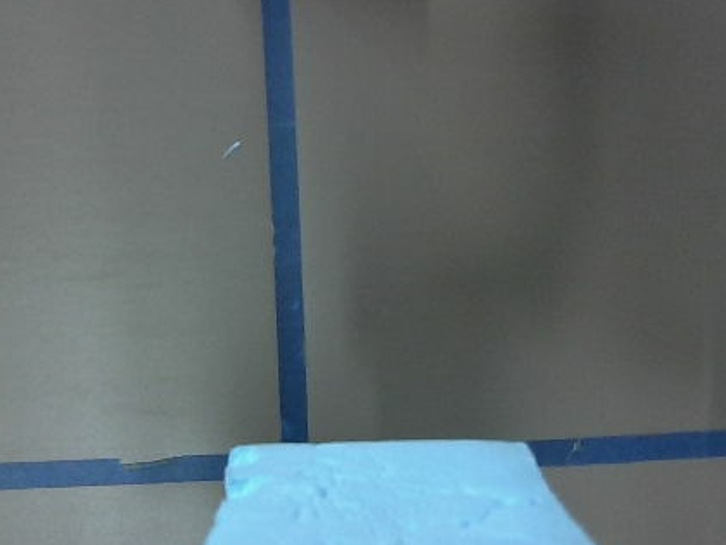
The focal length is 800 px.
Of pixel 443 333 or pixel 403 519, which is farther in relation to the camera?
pixel 443 333

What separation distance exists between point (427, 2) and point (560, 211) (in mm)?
86

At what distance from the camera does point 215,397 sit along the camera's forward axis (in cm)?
28.7

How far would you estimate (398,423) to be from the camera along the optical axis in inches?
11.42

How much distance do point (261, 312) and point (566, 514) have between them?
6.71 inches

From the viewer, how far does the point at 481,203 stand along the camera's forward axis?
0.938 ft

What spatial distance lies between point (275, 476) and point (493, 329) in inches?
6.29

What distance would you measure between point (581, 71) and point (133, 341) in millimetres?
184

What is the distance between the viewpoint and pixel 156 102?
27.9 cm

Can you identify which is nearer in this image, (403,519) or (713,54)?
(403,519)

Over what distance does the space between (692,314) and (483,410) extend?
0.268 ft

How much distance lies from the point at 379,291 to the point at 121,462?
0.113m

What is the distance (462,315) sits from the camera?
0.288 metres

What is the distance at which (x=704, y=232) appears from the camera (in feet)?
0.951

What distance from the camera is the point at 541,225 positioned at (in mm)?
287

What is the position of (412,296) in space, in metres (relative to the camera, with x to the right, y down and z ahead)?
(0.017, 0.009, 0.287)

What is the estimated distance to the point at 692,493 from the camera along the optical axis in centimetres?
29.7

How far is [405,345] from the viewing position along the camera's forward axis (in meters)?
0.288

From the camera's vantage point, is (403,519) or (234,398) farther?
(234,398)

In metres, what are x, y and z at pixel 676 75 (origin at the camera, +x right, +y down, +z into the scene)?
(0.109, -0.068, 0.286)

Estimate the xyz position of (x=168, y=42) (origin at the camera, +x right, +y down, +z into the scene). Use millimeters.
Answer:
(-68, -80, 277)
